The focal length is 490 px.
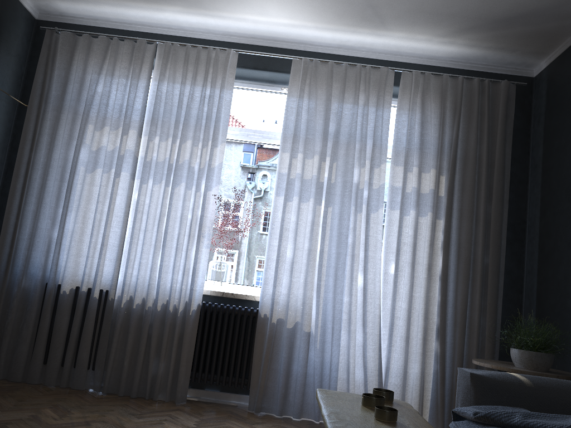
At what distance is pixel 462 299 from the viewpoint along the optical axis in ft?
12.1

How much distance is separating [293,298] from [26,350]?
79.4 inches

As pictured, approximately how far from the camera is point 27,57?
4.20 meters

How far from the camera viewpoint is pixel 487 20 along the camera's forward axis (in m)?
3.59

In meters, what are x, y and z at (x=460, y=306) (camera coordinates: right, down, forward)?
(1.31, 0.63, 3.70)

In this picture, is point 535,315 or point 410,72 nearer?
point 535,315

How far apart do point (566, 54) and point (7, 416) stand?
4472mm

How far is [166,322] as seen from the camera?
3.66 m

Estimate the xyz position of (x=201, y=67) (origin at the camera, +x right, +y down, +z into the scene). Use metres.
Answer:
(-0.68, -1.26, 4.02)

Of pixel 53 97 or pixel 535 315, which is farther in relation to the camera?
pixel 53 97

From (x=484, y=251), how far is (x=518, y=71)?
64.5 inches

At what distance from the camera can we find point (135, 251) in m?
3.75

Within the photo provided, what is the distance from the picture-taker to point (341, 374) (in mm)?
3615

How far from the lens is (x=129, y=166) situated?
392 cm

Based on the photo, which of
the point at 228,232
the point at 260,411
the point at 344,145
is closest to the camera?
the point at 260,411

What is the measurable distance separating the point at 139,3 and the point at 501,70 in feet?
9.96

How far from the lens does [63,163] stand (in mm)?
3888

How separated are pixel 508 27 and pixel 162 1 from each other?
2.62 metres

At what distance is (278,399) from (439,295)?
143 centimetres

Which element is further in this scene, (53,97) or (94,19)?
(94,19)

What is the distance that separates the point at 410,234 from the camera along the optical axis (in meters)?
3.82

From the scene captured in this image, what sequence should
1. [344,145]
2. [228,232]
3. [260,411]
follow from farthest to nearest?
[228,232]
[344,145]
[260,411]

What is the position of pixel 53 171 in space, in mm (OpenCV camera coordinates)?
(-1836, -395, 3908)
